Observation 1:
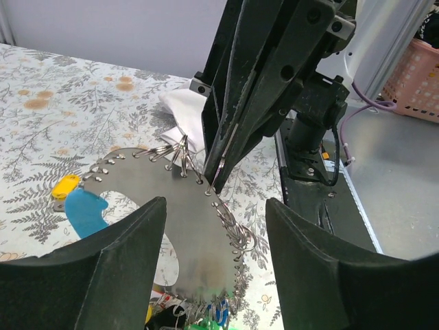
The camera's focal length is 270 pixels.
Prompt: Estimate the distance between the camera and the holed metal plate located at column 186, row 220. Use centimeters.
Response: 15.6

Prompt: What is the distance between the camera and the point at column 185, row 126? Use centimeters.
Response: 49.9

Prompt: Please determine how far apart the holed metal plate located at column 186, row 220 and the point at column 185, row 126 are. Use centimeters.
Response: 36.3

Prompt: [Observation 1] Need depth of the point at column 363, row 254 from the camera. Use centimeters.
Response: 7.3

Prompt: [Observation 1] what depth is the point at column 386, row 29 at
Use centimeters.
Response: 66.4

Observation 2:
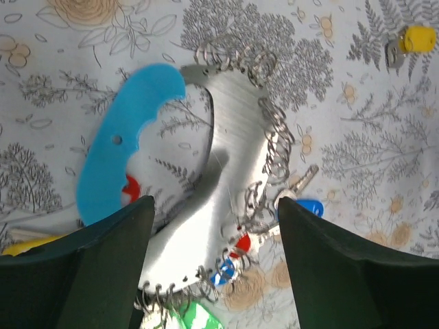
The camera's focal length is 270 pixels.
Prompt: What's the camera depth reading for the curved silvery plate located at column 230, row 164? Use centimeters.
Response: 20.0

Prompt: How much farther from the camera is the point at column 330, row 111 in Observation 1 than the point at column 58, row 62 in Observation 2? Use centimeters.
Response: 26.7

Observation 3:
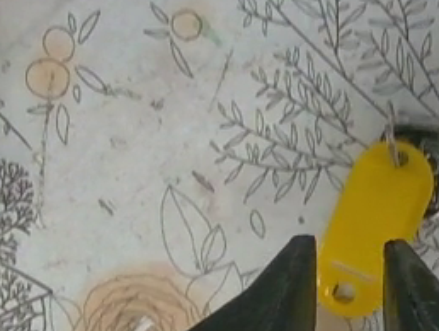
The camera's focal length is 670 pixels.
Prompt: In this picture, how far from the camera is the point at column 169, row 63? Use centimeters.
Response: 18.7

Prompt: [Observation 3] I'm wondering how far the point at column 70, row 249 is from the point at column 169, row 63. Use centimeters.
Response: 5.8

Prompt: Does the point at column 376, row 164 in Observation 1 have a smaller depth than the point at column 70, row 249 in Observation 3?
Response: No.

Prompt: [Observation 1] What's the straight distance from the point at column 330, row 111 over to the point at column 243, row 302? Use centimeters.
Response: 30.8

